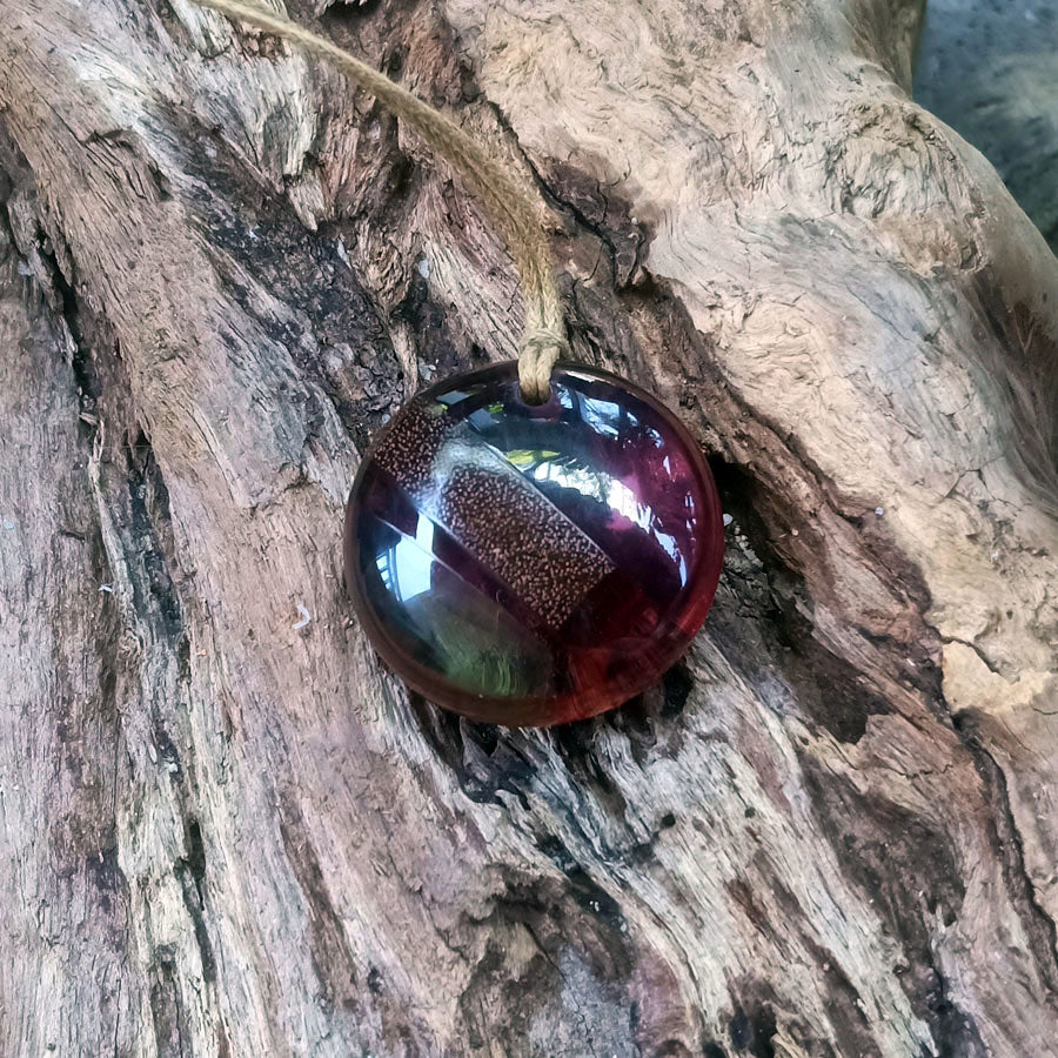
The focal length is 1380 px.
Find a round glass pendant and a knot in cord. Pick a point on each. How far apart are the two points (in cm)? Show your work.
Round glass pendant: pixel (531, 546), depth ≈ 13.9 cm
Knot in cord: pixel (538, 362), depth ≈ 14.4 cm
Gap across the image ≈ 1.9 cm
Depth gap = 14.4 - 13.9 = 0.5 cm
Straight-line distance = √(gap across the image² + depth gap²) = √(1.9² + 0.5²) = 2.0 cm
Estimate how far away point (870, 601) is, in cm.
14.4
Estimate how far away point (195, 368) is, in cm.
16.2
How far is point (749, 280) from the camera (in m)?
0.15
